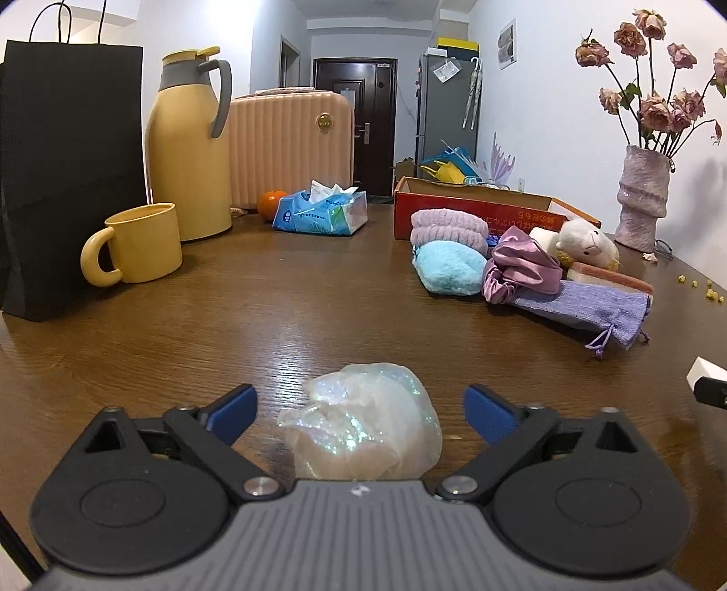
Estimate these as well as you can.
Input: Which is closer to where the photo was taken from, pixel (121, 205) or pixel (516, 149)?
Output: Pixel (121, 205).
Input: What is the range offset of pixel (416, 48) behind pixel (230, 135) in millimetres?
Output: ~3155 millimetres.
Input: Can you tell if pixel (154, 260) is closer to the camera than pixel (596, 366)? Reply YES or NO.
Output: NO.
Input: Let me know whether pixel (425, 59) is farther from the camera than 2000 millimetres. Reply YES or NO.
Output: YES.
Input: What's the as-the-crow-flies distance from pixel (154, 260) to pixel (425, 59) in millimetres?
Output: ~3173 millimetres.
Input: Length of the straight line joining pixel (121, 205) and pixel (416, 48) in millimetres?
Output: ~4898 millimetres.
